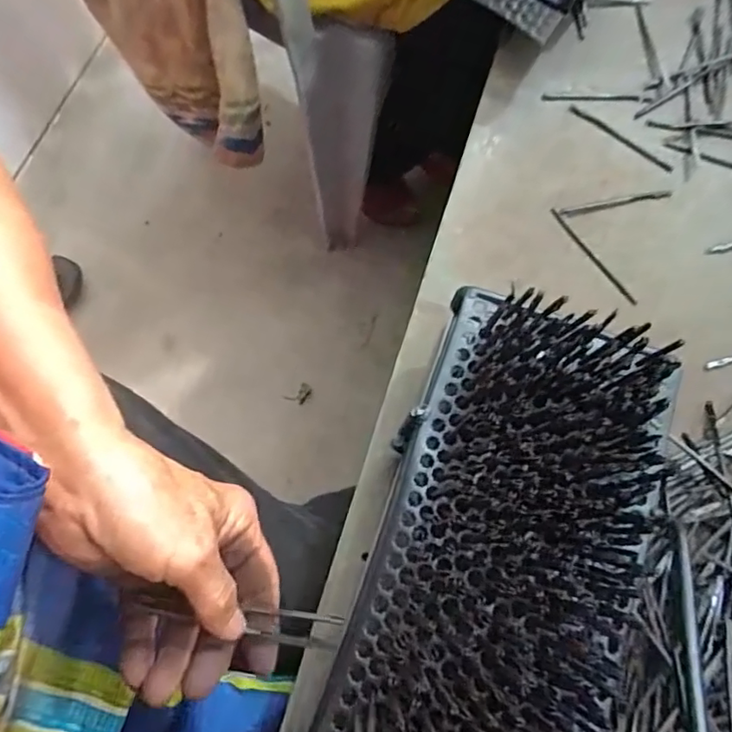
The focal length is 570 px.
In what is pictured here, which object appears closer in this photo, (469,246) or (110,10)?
(469,246)

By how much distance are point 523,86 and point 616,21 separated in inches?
4.43

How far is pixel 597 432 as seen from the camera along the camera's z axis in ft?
1.080

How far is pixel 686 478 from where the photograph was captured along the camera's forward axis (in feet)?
1.370

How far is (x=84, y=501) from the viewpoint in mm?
244

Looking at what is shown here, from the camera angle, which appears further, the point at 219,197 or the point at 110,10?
the point at 219,197

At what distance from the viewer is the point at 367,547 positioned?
1.320 ft

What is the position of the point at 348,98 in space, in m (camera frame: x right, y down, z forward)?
(-0.023, -0.344, 0.737)

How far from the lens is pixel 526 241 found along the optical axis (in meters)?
0.473

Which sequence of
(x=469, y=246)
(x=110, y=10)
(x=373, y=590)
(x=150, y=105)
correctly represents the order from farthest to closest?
(x=150, y=105) → (x=110, y=10) → (x=469, y=246) → (x=373, y=590)

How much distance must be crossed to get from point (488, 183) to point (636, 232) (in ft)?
0.430

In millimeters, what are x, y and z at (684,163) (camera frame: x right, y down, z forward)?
(279, -178, 501)

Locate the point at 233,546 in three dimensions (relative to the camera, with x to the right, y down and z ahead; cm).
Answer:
(-6.5, 8.9, 28.1)

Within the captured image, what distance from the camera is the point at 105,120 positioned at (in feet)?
3.722

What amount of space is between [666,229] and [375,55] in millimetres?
388

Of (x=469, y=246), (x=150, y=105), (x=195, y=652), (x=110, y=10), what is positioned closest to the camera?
(x=195, y=652)

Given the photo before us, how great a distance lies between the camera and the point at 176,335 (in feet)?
3.930

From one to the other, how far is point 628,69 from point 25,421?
55.1cm

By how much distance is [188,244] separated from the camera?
118.5cm

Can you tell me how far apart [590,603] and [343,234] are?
0.844m

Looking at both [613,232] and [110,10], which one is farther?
[110,10]

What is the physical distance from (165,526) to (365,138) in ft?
2.327

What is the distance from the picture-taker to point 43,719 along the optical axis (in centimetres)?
30.3
